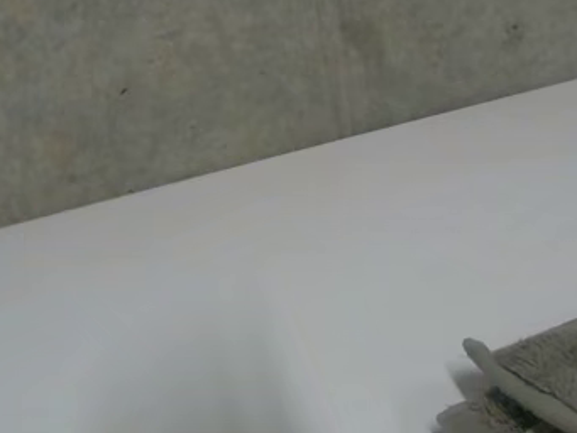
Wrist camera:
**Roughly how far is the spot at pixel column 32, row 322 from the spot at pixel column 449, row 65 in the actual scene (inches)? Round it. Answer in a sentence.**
The real-world distance between the spot at pixel column 32, row 322 and the spot at pixel column 449, row 65 is approximately 18 in.

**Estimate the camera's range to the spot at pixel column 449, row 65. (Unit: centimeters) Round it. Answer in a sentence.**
Along the camera's viewing axis, the spot at pixel column 449, row 65 is 70 cm out.

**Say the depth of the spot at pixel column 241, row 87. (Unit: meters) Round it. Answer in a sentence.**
Measured from the camera, the spot at pixel column 241, row 87 is 0.66 m away.

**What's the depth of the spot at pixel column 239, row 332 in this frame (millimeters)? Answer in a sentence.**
The camera sees the spot at pixel column 239, row 332 at a depth of 449 mm.

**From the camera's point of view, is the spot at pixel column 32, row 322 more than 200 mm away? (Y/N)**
Y

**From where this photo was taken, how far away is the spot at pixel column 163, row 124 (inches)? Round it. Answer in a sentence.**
Along the camera's viewing axis, the spot at pixel column 163, row 124 is 26 in out.

